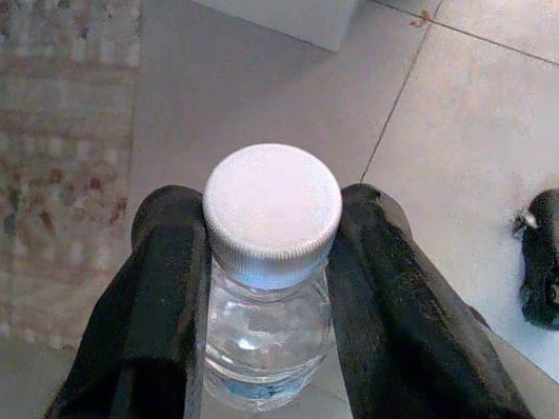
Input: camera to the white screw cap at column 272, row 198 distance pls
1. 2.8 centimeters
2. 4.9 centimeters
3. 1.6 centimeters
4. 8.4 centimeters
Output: 4
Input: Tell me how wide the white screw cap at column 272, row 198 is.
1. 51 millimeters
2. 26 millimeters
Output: 2
